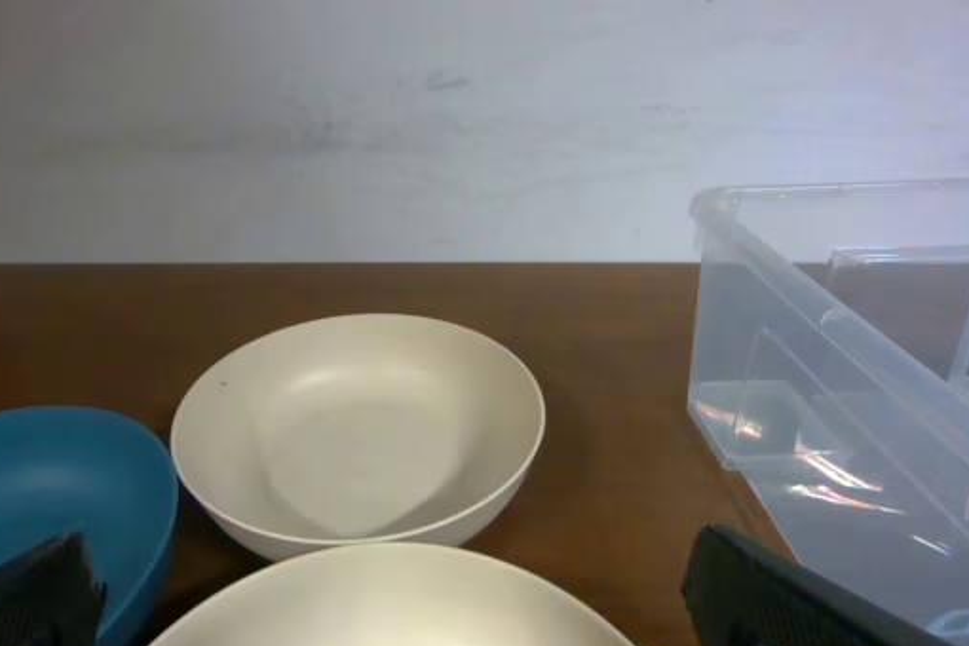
Question for the scene: gripper goes 50 cm ahead in its facing direction — is the bowl @ x=361, y=424 still beyond it?
1: No 2: Yes
1
Right or left: which way to slide the gripper toward the container @ x=846, y=380?
1: right 2: left
1
Could you work out how far sideways the hand needs to shift to line up with the bowl @ x=361, y=424?
1: 2.4 cm to the left 2: 2.4 cm to the right
1
